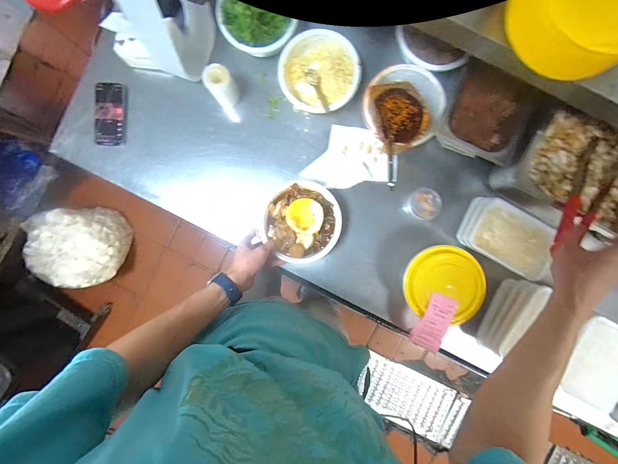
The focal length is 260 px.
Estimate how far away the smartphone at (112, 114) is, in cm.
62.2
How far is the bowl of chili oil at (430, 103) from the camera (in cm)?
56.8
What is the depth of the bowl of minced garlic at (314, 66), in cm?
59.3
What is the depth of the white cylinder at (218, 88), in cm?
58.0
